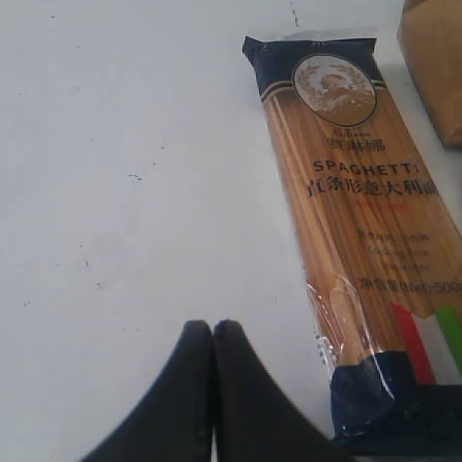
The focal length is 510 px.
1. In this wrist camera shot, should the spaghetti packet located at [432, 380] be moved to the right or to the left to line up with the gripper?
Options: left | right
left
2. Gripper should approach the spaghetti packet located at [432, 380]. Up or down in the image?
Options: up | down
down
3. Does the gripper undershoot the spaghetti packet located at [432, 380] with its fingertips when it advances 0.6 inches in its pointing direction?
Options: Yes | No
Yes
